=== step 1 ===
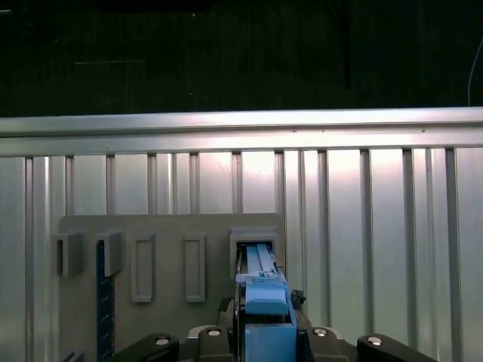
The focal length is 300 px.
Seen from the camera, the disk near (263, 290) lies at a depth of 131 mm.
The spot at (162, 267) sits 267 mm from the camera.
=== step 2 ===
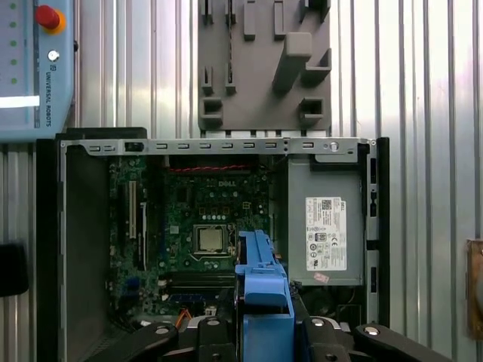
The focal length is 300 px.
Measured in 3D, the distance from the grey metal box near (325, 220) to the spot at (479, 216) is 330 mm.
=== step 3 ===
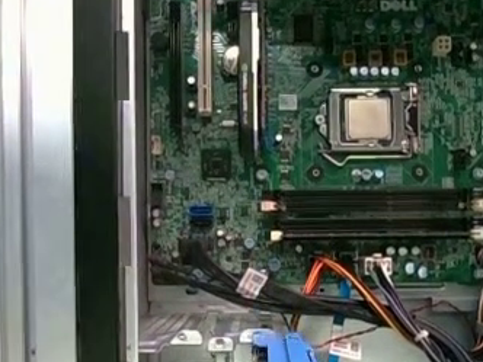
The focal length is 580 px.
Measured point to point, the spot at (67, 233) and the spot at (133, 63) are 200 mm apart.
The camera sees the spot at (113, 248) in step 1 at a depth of 255 mm.
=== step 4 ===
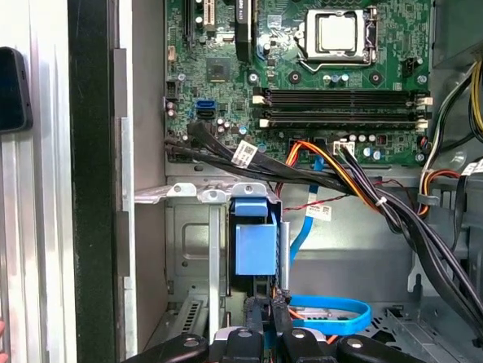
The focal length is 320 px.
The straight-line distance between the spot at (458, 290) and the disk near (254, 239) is 141 mm.
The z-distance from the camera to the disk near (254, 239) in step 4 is 164 mm.
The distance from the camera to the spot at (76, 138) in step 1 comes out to 280 mm.
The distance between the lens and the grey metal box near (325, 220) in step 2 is 315 mm.
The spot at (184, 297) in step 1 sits 267 mm from the camera.
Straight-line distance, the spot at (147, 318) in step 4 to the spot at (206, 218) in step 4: 108 mm.
